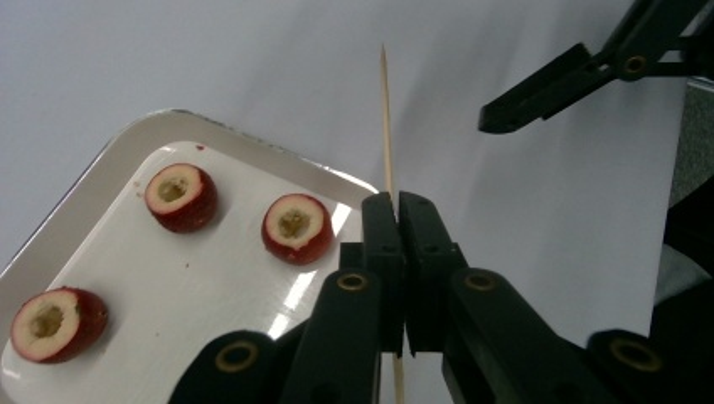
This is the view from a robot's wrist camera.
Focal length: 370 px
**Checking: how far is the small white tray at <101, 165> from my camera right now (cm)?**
Around 17.3 cm.

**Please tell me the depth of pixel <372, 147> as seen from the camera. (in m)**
Roughly 0.192 m.

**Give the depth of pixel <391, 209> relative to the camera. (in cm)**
Roughly 9.5 cm.

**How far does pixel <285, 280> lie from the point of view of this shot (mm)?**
Roughly 164 mm from the viewpoint.

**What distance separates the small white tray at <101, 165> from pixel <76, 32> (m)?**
Roughly 0.120 m in a straight line.

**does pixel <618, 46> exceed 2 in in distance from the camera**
yes

